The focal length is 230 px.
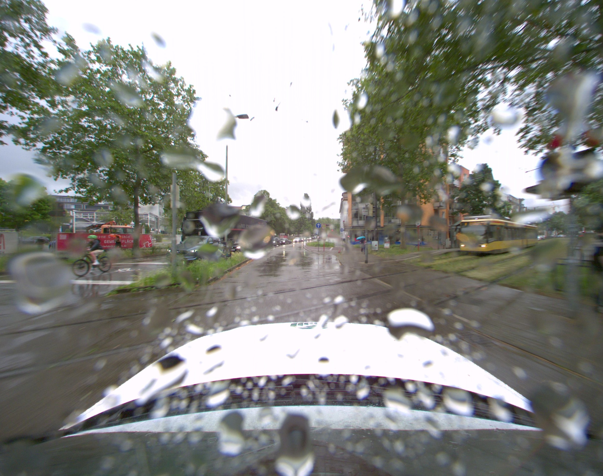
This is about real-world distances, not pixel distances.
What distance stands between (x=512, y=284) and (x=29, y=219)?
48.8 m

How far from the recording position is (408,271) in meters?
10.3

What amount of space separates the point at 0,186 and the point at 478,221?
52582mm

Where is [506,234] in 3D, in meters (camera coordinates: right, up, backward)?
(17.03, 0.19, -19.17)

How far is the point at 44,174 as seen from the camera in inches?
583

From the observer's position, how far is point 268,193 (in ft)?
219

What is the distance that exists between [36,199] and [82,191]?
2298cm

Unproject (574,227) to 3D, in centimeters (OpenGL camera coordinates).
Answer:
(528, 18, -443)

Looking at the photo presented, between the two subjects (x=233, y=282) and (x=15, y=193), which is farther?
(x=15, y=193)

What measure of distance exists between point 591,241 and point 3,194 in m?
49.2

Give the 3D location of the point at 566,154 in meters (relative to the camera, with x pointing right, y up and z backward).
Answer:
(4.96, 1.55, -4.29)

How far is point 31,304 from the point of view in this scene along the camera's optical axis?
529cm

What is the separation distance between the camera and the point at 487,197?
103ft

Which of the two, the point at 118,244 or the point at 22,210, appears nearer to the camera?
the point at 118,244

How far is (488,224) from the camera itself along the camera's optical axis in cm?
1768

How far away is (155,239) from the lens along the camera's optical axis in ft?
83.0

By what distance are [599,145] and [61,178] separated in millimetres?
25930

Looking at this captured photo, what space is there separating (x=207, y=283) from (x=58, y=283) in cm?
499

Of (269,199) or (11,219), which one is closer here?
(11,219)

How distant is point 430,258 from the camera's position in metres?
15.6

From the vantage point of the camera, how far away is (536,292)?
6173 millimetres

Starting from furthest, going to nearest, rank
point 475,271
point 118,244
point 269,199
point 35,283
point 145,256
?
point 269,199
point 118,244
point 145,256
point 475,271
point 35,283

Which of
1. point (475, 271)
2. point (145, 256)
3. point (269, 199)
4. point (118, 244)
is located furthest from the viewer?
point (269, 199)
